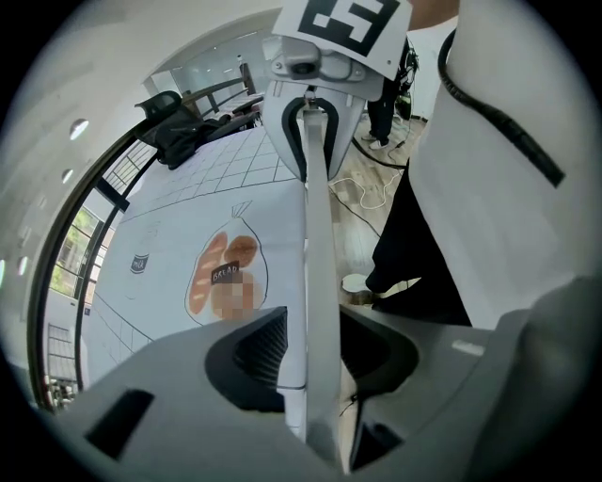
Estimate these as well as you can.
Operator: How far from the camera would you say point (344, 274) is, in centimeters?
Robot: Maybe 89.8 cm.
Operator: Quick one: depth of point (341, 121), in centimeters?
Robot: About 11.8 cm.
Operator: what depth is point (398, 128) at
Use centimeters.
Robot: 187.0 cm.
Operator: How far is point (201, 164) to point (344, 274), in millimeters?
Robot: Around 918 mm, point to point.
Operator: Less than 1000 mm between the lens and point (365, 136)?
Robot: nope
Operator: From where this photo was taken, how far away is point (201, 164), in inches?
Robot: It's about 14.3 in away.
